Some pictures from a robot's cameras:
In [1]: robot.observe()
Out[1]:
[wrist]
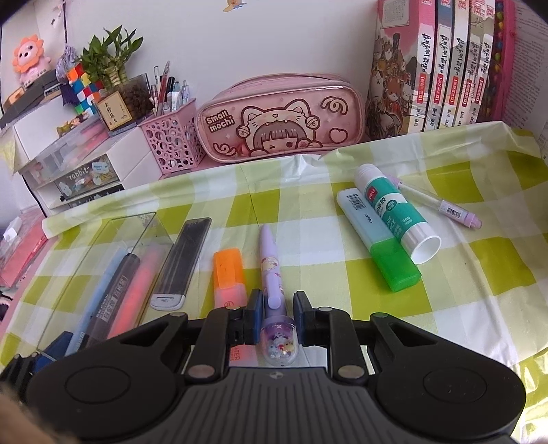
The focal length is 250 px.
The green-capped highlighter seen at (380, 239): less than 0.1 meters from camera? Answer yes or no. No
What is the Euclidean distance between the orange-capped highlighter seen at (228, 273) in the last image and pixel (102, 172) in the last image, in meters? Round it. 0.26 meters
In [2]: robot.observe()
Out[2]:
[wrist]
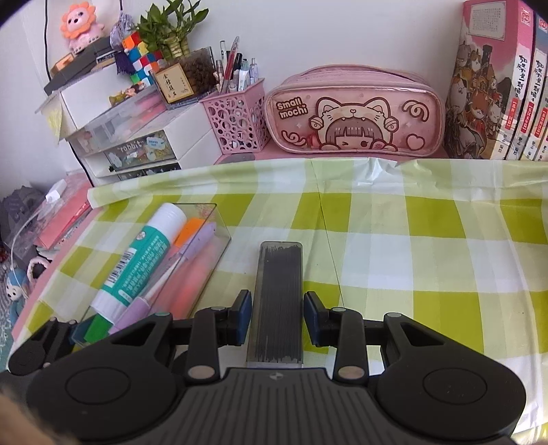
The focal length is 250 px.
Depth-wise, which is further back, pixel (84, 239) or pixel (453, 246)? Pixel (84, 239) is the more distant one.
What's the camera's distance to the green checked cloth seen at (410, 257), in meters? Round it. The green checked cloth seen at (410, 257) sits about 0.19 meters away.
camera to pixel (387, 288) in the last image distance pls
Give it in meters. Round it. Depth: 0.18 meters.
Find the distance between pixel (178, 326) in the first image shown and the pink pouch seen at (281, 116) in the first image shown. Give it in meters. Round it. I'd say 0.29 meters.
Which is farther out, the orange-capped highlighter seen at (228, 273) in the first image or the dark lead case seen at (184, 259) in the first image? The dark lead case, I'd say.
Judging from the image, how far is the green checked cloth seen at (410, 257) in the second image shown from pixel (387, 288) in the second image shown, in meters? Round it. My estimate is 0.04 meters.
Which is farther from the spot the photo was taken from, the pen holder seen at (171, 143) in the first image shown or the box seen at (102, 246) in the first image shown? The pen holder is the more distant one.
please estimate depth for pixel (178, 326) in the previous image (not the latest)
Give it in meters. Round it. Close to 0.08 meters.
